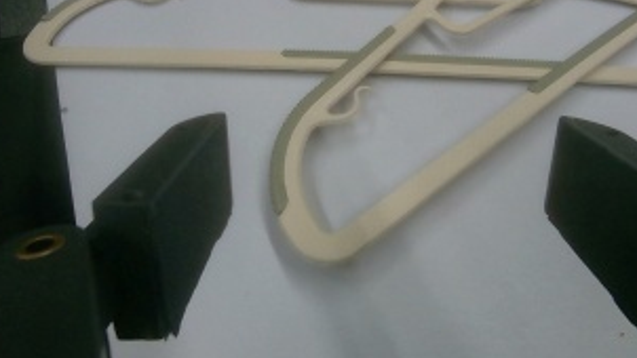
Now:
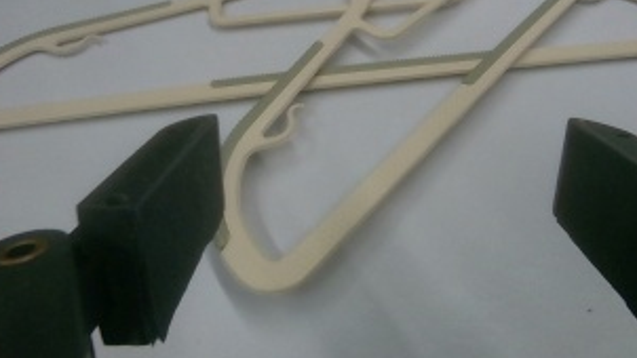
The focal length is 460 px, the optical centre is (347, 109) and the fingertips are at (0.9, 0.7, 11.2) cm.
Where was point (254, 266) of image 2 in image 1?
[307, 234]
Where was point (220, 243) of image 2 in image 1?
[278, 208]
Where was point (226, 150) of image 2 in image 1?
[292, 120]
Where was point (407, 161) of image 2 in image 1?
[464, 158]
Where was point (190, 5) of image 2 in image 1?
out of view
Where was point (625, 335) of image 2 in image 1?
out of view
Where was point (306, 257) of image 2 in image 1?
[357, 235]
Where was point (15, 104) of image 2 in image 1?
[101, 44]
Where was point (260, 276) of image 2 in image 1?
[312, 245]
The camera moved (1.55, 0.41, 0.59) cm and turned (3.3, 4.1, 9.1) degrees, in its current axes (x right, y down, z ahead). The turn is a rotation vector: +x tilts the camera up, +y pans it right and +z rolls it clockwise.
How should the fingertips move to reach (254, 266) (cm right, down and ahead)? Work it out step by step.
In image 1: (307, 234)
Lens distortion: small
With the camera's turn undone = (307, 234) rotated by (-3.3, -4.1, -9.1) degrees = (296, 271)
Disparity in x = 296 − 254 = 42 px
Pixels from centre = 296 − 347 = -51 px
Depth = (focal length × move right − pixels from centre × move ahead) / disparity = (460 × 1.55 − (-51) × 0.59) / 42 = (713 − (-30.09)) / 42 = 743.09 / 42 = 17.7 cm
Right of the camera = (x − centre x) × depth / focal length = (254 − 347) × 17.7 / 460 = -3.6 cm
Down from the camera = (y − centre y) × depth / focal length = (266 − 109) × 17.7 / 460 = 6.0 cm
From the fingertips = (right, down, depth) − fingertips = (-3.6, 6.0, 17.7) − (0.9, 0.7, 11.2) = (-4.5, 5.3, 6.5) cm
Between the fingers? no
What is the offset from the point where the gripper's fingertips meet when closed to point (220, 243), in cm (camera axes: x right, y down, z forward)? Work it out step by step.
In image 1: (278, 208)
Lens distortion: small
With the camera's turn undone = (278, 208) rotated by (-3.3, -4.1, -9.1) degrees = (262, 250)
Disparity in x = 262 − 220 = 42 px
Pixels from centre = 262 − 347 = -85 px
Depth = (focal length × move right − pixels from centre × move ahead) / disparity = (460 × 1.55 − (-85) × 0.59) / 42 = (713 − (-50.15)) / 42 = 763.15 / 42 = 18.2 cm
Right of the camera = (x − centre x) × depth / focal length = (220 − 347) × 18.2 / 460 = -5.0 cm
Down from the camera = (y − centre y) × depth / focal length = (243 − 109) × 18.2 / 460 = 5.3 cm
From the fingertips = (right, down, depth) − fingertips = (-5.0, 5.3, 18.2) − (0.9, 0.7, 11.2) = (-5.9, 4.6, 7.0) cm
Between the fingers? no
